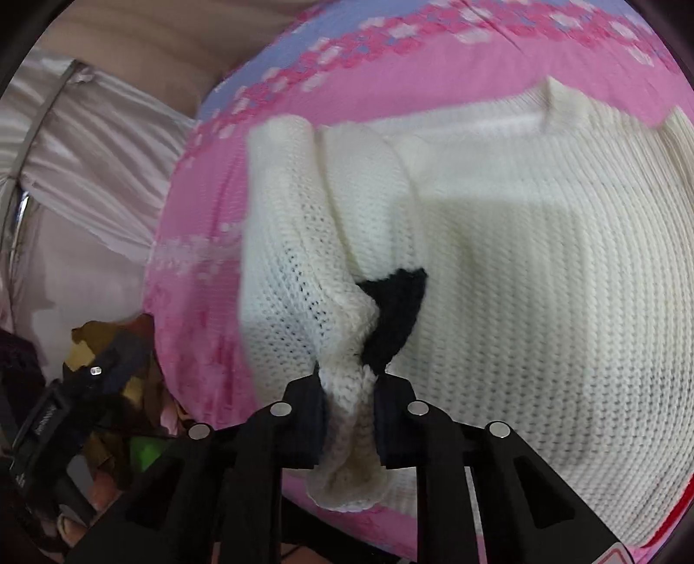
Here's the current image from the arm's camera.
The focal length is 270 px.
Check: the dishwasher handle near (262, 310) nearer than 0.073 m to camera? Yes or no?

I can't answer that: there isn't a dishwasher handle in the photo.

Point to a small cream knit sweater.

(542, 269)

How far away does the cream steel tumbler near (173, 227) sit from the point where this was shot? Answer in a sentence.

The camera can't see the cream steel tumbler from here.

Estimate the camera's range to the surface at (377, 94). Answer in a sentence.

The surface at (377, 94) sits 0.195 m from the camera.

